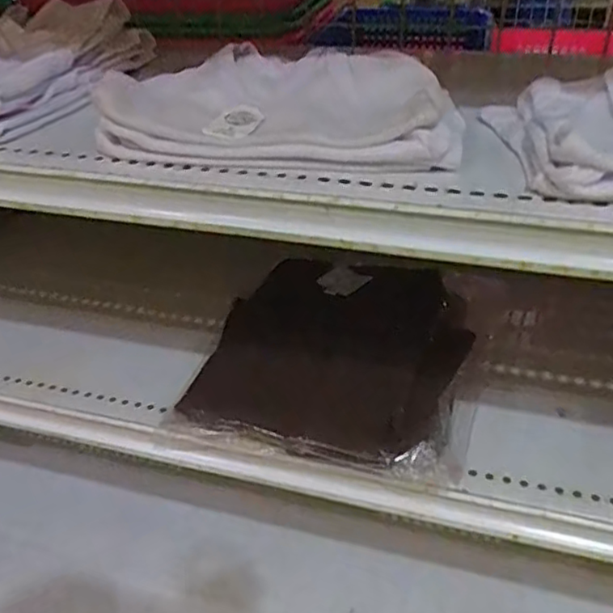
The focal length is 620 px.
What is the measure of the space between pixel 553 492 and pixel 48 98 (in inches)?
19.10

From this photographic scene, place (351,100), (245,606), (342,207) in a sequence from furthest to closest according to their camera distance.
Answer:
1. (245,606)
2. (351,100)
3. (342,207)

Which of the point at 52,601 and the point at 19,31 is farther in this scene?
the point at 52,601

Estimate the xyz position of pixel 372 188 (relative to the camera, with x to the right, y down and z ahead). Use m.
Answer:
(0.037, -0.067, 0.352)

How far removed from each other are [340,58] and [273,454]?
0.998ft

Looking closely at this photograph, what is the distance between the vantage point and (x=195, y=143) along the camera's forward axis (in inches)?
15.14

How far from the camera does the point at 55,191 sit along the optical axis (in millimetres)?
404

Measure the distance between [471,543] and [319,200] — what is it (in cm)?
56.0

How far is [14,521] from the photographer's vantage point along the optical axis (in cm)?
80.8

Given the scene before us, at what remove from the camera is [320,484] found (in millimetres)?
498

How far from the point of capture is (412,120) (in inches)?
13.68

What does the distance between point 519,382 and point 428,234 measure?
0.278m

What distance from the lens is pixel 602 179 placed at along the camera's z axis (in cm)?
31.7

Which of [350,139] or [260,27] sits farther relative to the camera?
[260,27]

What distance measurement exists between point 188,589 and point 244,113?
1.807ft

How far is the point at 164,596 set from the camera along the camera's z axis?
2.337 feet

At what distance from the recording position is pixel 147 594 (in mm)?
718

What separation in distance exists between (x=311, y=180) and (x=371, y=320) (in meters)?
0.226

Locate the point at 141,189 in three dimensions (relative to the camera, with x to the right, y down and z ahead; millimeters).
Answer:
(-103, -73, 388)

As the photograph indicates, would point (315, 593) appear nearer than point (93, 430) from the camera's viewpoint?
No

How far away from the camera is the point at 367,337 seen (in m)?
0.555

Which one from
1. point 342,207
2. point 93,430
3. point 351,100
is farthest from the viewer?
point 93,430

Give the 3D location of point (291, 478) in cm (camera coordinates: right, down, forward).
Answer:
(-1.2, 14.0, 50.5)
